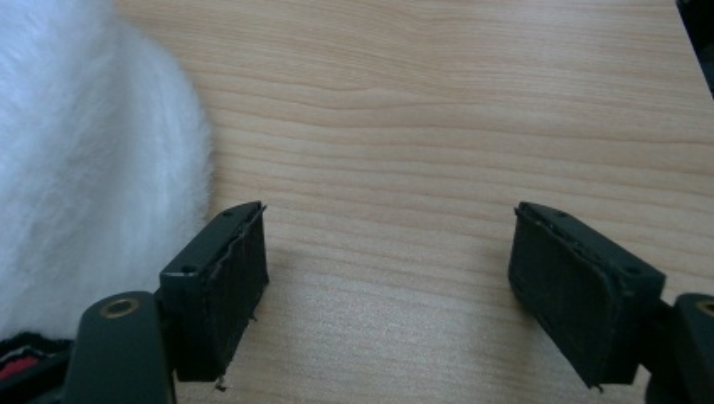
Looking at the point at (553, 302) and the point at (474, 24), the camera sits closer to the point at (553, 302).
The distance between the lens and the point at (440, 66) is 15.2 cm.
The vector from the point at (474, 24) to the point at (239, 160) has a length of 11.7 cm.
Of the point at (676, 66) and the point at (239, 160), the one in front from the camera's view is the point at (239, 160).
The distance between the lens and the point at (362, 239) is 12.1 cm.
